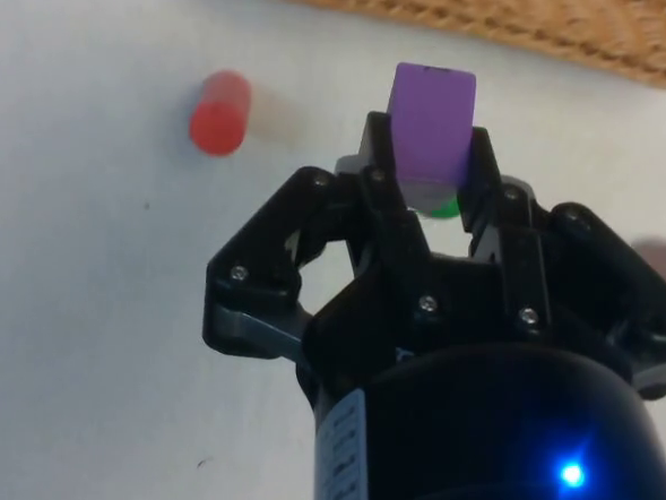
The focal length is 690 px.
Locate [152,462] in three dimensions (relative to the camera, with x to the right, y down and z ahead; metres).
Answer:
(-0.142, 0.166, 0.539)

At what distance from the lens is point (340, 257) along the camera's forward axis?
462 millimetres

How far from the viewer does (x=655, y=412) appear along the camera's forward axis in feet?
1.778

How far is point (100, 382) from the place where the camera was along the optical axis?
501mm

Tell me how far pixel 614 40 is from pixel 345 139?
0.513 feet

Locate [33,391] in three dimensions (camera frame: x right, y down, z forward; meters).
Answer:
(-0.218, 0.103, 0.501)

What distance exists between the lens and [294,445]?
53.9cm

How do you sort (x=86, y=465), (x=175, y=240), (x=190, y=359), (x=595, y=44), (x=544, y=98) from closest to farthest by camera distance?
(x=595, y=44)
(x=544, y=98)
(x=175, y=240)
(x=190, y=359)
(x=86, y=465)

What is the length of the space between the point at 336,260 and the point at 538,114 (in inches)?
6.18

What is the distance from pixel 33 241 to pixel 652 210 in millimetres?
404

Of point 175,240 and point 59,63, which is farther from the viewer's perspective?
point 175,240

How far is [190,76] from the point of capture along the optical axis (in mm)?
401

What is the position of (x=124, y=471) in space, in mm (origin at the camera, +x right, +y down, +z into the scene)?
(-164, 174, 541)

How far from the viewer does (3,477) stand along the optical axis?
1.765 ft

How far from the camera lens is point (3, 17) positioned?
1.254ft

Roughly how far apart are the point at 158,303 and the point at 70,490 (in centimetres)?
19.3

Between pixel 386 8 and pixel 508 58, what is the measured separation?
4.26 inches

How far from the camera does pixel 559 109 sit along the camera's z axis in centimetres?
42.1

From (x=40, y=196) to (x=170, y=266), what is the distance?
0.091m

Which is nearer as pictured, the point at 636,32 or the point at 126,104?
the point at 636,32

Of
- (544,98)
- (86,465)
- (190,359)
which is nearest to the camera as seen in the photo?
(544,98)

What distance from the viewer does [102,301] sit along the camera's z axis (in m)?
0.469
